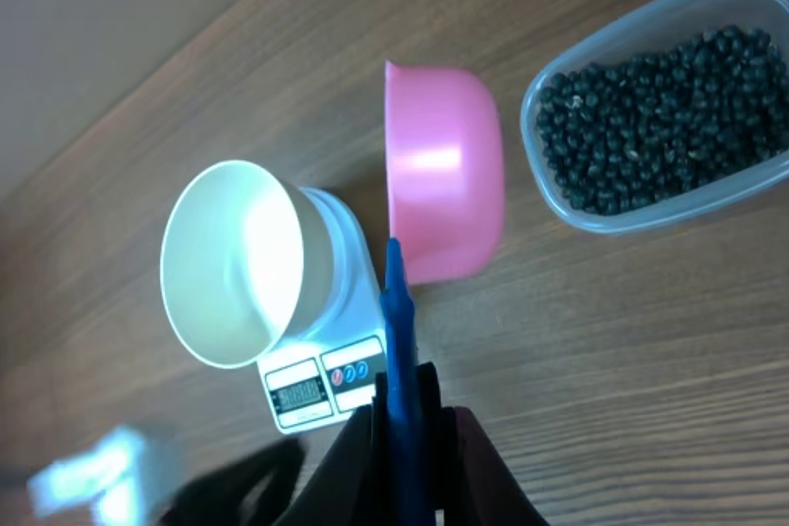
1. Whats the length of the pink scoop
6.2 centimetres
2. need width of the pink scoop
3.3 centimetres
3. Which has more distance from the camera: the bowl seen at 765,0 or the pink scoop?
The bowl
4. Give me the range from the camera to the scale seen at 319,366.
45.2 centimetres
